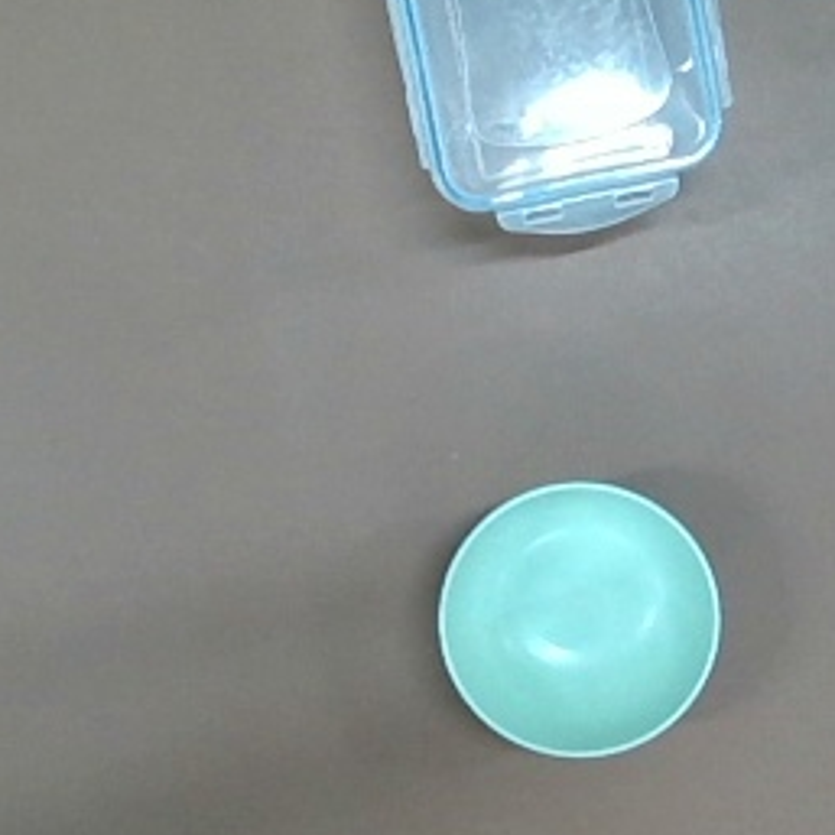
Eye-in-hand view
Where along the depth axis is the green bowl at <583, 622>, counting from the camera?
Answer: about 63.7 centimeters
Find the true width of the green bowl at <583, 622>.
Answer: about 13.7 centimeters
